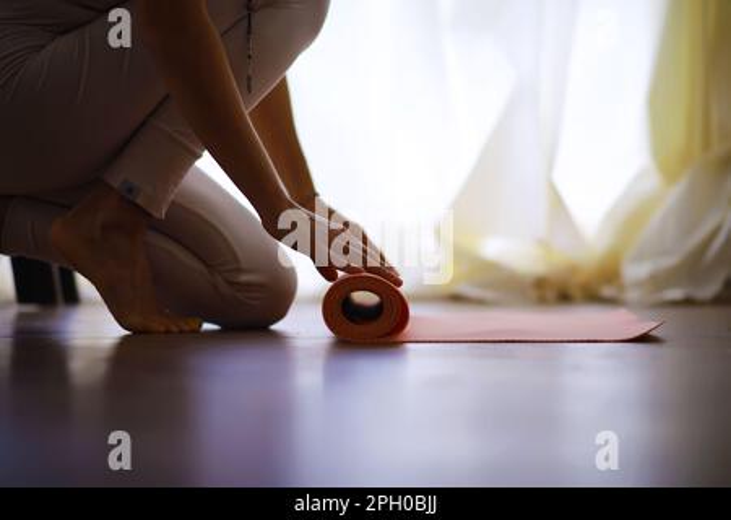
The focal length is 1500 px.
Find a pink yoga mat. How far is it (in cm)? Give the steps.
Location: (465, 324)
Edges: (322, 311), (657, 327)
Span in the image = √((657 - 322)² + (327 - 311)²) = 335 px
Real span ≈ 42.0 cm
Distance from the camera = focal length · real span / span in the image = 1500 · 42.0 / 335 = 188.1 cm
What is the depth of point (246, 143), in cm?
169.8
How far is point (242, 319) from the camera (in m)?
2.013
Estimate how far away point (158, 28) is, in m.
1.674
